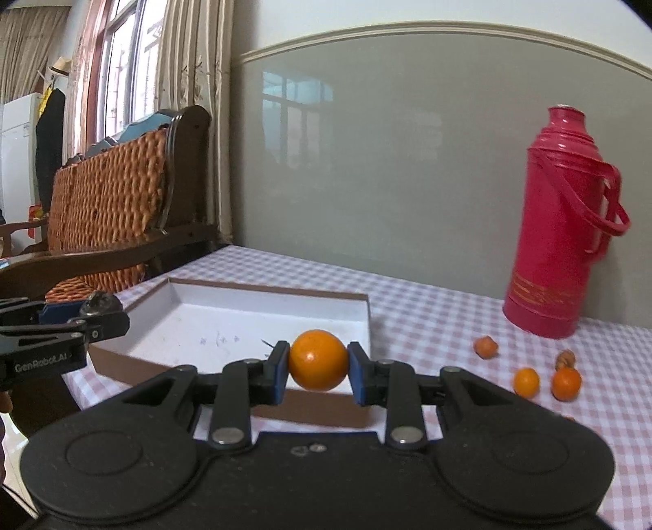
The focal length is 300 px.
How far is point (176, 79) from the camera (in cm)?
65.0
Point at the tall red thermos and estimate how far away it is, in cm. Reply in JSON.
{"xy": [562, 228], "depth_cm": 31.2}
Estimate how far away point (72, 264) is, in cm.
40.6
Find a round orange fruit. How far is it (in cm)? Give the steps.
Pixel: (319, 360)
Opposite edges: (316, 391), (321, 329)
Span in the image = sqrt((321 - 316)**2 + (391 - 329)**2) = 62 px
Real span ~ 2.6 cm
Distance = focal length * real span / span in the image = 300 * 2.6 / 62 = 12.6 cm
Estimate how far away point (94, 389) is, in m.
0.24
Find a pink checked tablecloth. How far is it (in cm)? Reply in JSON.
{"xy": [428, 309], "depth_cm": 45.5}
